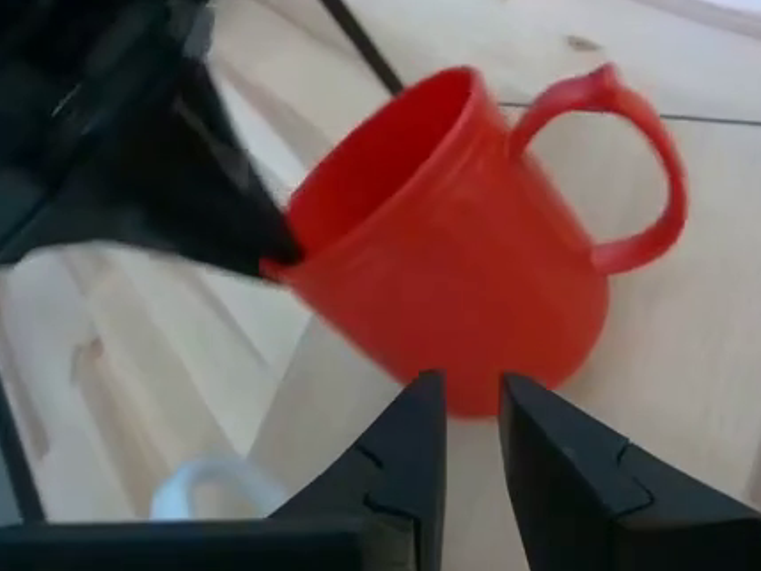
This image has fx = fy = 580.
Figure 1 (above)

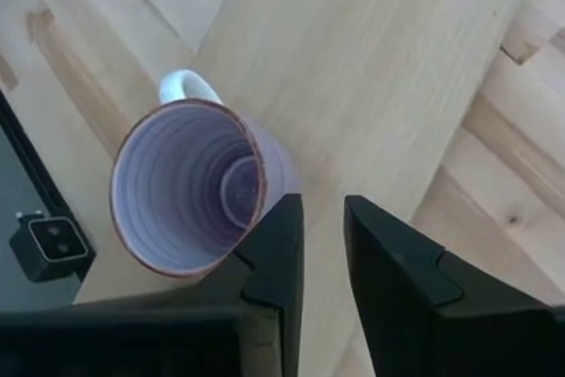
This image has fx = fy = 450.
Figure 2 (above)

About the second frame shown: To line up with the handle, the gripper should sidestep left.
